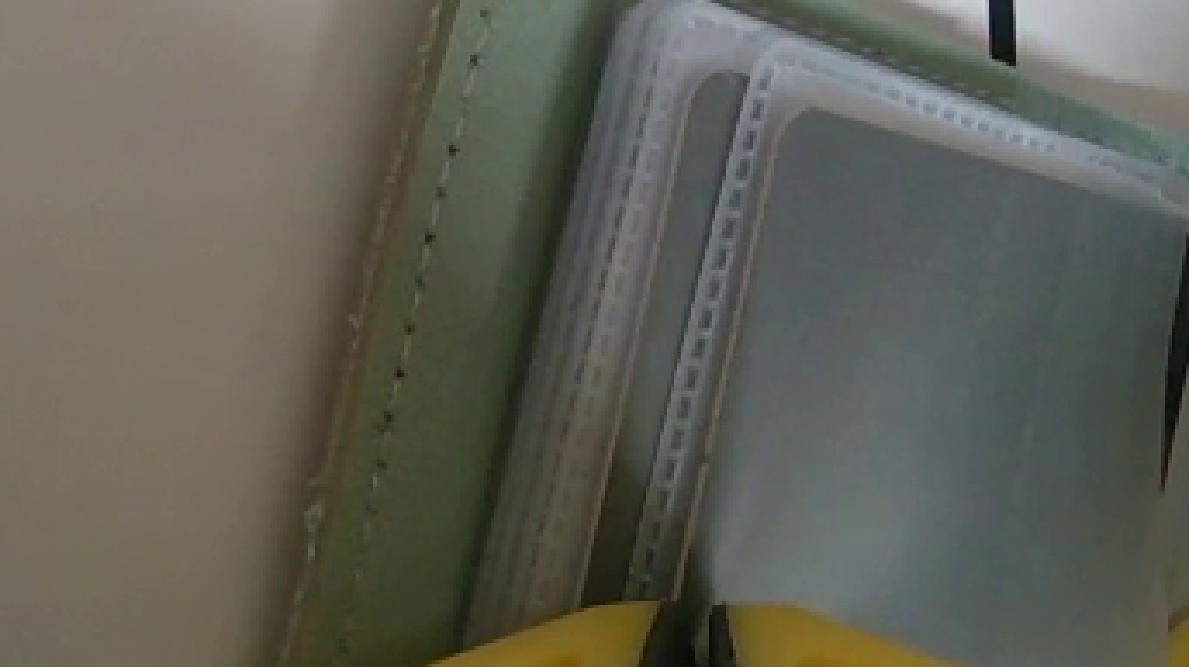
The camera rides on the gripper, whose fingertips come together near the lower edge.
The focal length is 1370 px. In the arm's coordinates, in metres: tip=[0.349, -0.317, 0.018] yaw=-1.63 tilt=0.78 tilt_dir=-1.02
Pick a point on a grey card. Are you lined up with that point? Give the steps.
Grey card: pixel (934, 433)
Spot straight below the gripper: (576, 610)
Gap right in the picture ≈ 0.023 m
Gap up in the picture ≈ 0.012 m
Picture right, in the arm's axes = (cos(yaw), sin(yaw)) = (cos(-1.63), sin(-1.63)) = (-0.059, -0.998)
Picture up, in the arm's axes = (-sin(yaw), cos(yaw)) = (0.998, -0.059)
Move = gap right × picture right + gap up × picture up = 0.023 × (-0.059, -0.998) + 0.012 × (0.998, -0.059) = (0.011, -0.024) m
New position = tip + move = (0.349, -0.317) + (0.011, -0.024) = (0.360, -0.341) m
Distance to move = √(0.011² + (-0.024)²) = 0.026 m
Lined up (within 0.02 m)? 0.026 ≥ 0.02, so no
